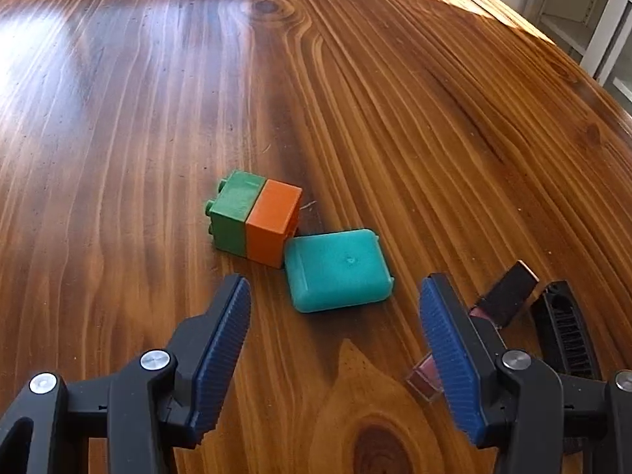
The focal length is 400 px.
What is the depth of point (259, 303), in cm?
18.7
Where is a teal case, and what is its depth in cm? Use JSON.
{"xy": [336, 268], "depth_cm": 18.9}
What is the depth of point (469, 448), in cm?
14.6
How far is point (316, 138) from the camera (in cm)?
28.0
